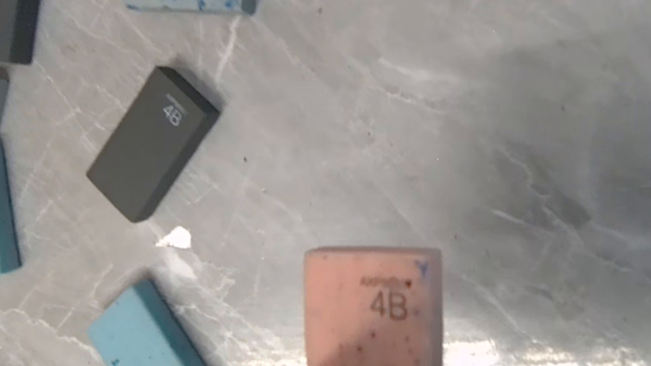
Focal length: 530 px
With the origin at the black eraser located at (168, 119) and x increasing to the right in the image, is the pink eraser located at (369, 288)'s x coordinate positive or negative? Positive
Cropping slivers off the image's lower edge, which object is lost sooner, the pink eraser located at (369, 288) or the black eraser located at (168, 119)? The pink eraser
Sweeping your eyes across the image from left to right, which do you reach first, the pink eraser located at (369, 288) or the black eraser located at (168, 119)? The black eraser
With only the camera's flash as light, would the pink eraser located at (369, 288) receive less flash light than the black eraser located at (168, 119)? No
